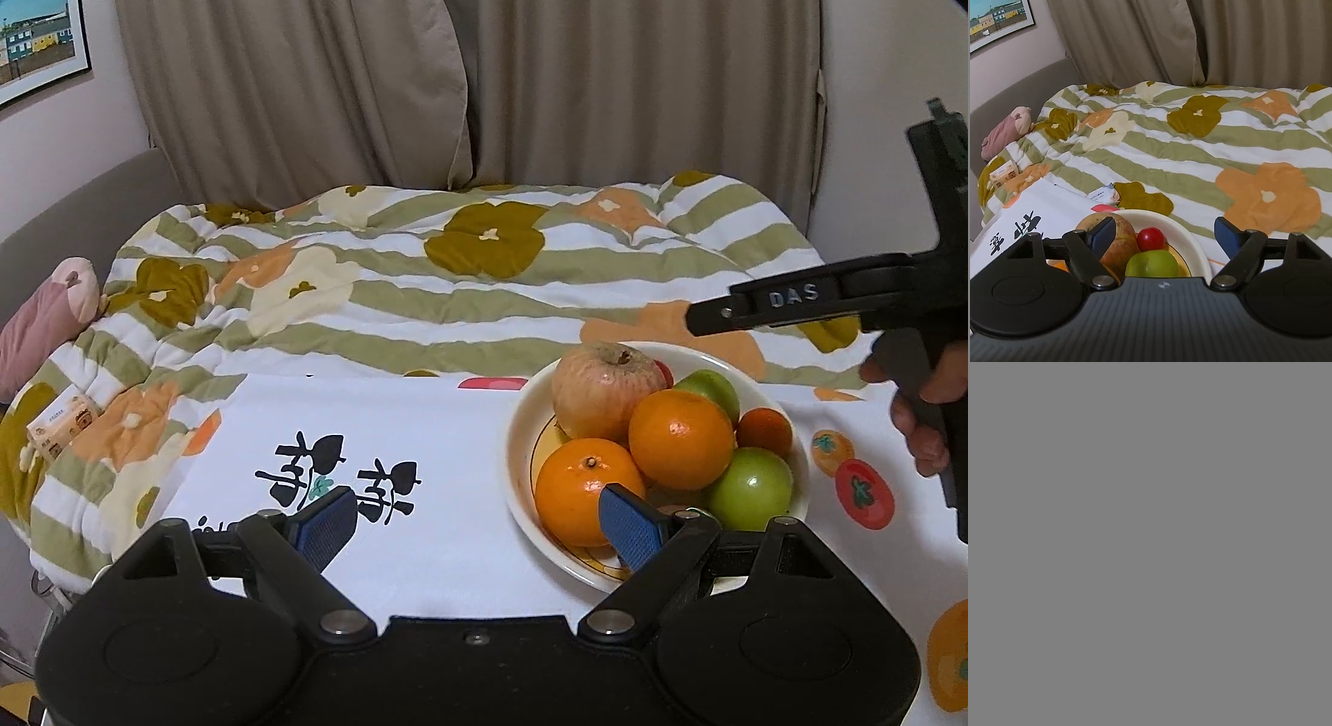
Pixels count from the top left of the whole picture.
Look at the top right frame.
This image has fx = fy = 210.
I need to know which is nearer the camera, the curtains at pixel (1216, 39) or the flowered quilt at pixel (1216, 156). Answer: The flowered quilt
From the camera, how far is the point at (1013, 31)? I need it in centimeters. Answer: 95.0 centimeters
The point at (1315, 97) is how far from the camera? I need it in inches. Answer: 23.3 inches
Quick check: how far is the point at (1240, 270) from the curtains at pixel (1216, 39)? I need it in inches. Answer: 42.9 inches
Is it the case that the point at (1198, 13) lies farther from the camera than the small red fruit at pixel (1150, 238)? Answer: Yes
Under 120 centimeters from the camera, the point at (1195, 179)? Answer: Yes
